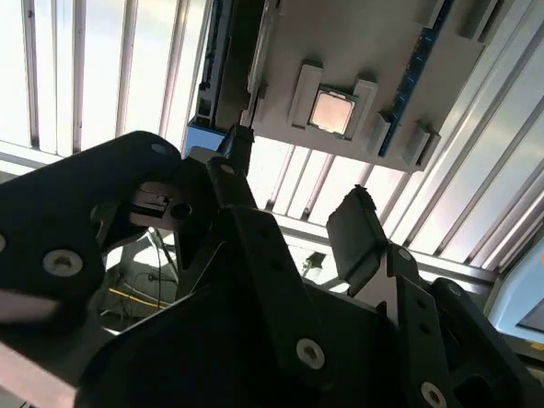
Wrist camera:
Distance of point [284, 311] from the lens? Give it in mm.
70
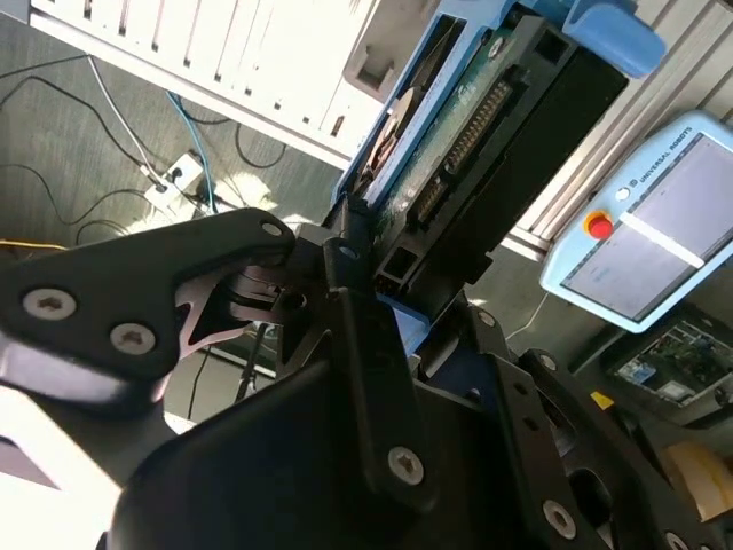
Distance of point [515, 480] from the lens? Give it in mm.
74
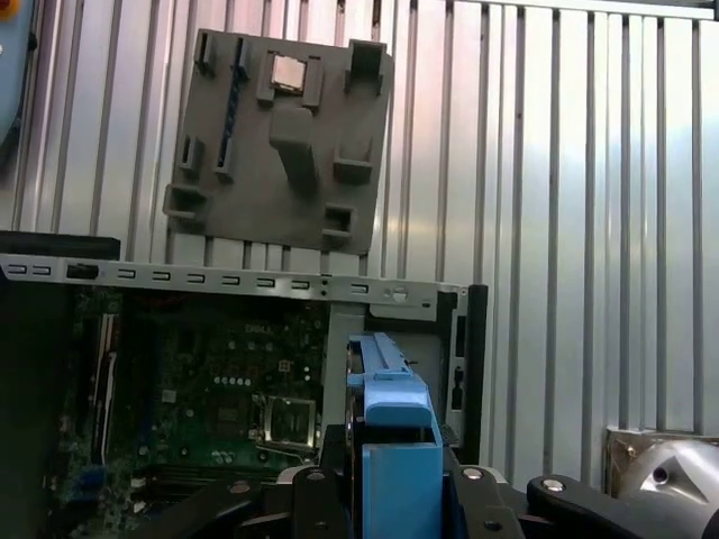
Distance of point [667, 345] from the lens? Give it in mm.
467
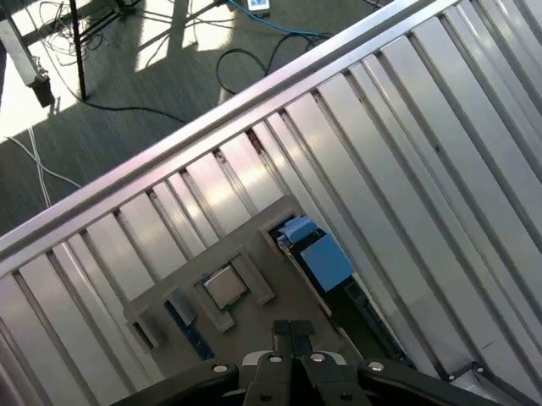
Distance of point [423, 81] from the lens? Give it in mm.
353
